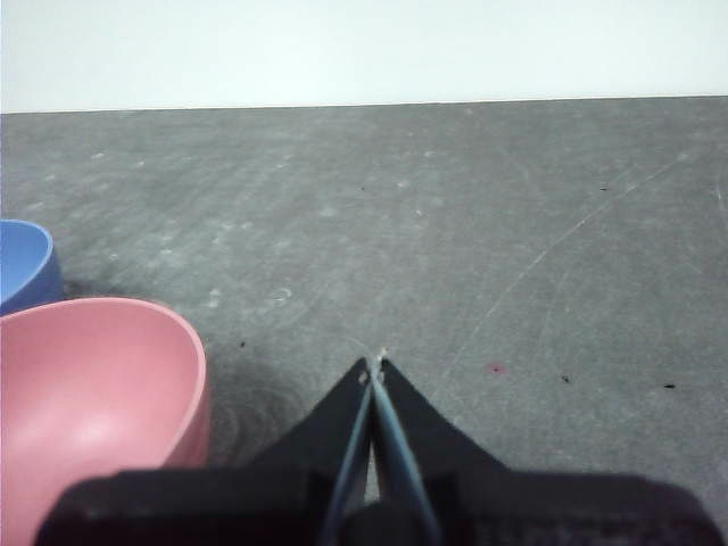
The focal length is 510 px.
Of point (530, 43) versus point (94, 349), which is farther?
point (530, 43)

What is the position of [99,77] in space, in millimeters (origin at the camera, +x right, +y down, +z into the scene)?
(-435, -308, 820)

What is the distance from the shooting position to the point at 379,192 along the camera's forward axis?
50.1cm

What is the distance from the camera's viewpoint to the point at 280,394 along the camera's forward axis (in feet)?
0.963

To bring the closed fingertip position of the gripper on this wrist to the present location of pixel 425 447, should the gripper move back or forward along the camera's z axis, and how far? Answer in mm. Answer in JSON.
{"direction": "back", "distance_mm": 48}

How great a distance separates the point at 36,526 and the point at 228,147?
0.492m

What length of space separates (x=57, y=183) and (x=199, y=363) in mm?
494

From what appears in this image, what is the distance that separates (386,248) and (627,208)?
0.207 m

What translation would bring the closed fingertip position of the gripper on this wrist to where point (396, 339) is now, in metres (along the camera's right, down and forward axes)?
(0.015, 0.017, 0.189)

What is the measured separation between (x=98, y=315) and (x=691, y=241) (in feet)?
1.305

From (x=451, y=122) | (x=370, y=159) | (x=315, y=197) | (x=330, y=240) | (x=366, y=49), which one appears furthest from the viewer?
(x=366, y=49)

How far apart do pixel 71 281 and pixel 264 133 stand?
1.124ft

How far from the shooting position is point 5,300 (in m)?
0.265

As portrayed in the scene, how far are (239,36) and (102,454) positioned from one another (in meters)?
0.647

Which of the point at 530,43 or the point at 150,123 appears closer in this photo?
the point at 530,43

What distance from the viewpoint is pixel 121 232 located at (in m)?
0.476

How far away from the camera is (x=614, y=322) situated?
12.51 inches

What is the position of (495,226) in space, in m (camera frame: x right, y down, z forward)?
(0.102, -0.037, 0.426)

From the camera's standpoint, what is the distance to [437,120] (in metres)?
0.672

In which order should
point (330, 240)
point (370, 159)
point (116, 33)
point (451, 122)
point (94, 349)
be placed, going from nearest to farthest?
point (94, 349), point (330, 240), point (370, 159), point (451, 122), point (116, 33)

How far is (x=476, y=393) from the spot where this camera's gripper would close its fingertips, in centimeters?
16.3

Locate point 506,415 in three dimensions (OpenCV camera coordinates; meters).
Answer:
(0.069, 0.075, 0.267)

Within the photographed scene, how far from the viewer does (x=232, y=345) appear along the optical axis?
1.088 feet

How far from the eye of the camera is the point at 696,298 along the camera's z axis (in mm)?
330

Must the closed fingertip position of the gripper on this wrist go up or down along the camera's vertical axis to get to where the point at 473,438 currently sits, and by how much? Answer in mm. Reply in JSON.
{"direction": "down", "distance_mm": 58}

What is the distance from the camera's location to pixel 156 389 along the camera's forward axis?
26.5 cm

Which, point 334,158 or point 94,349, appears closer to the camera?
point 94,349
